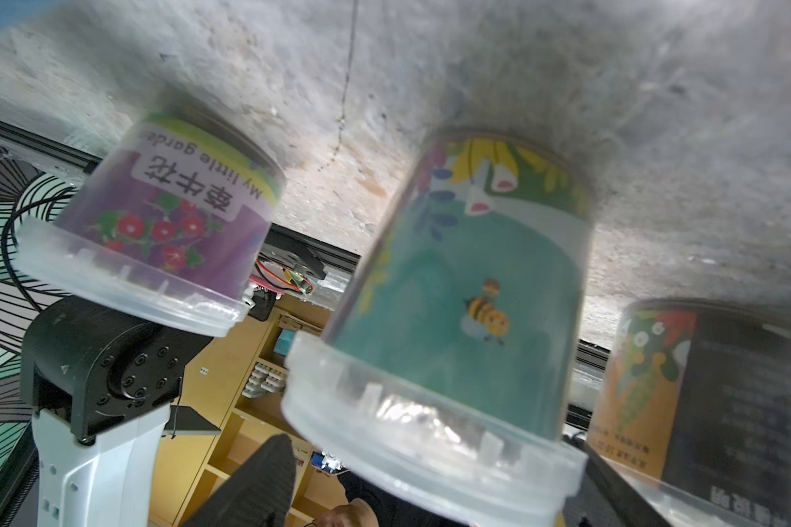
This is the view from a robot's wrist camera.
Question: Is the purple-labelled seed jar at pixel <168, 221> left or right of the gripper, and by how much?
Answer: Left 8.2 cm

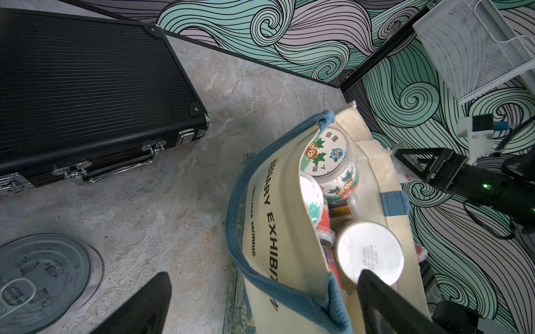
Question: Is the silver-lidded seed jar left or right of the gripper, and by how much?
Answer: Left 18.7 cm

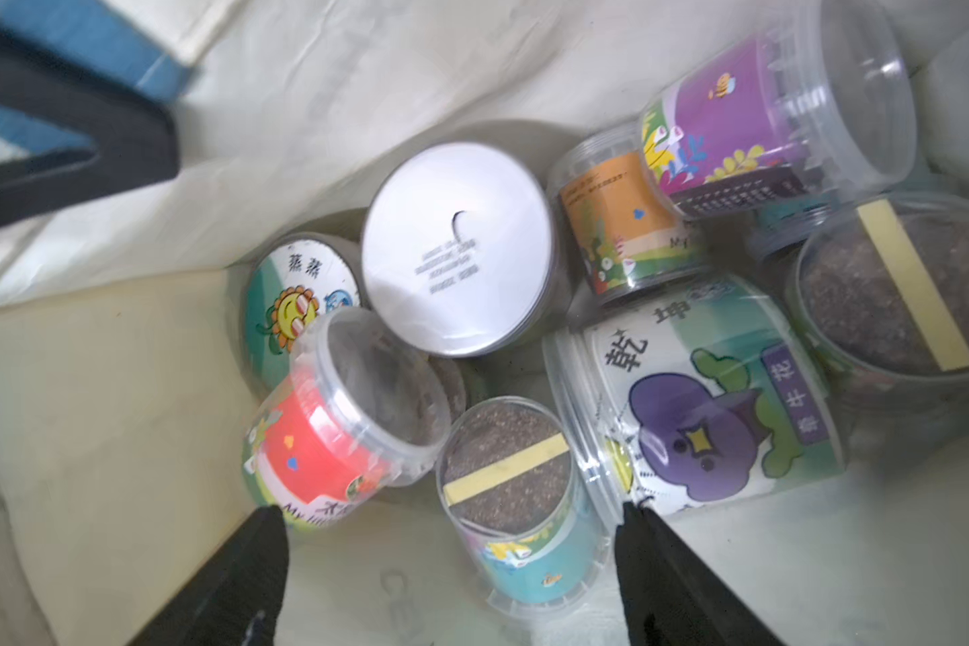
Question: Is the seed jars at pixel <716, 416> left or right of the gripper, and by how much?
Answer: Right 9.5 cm

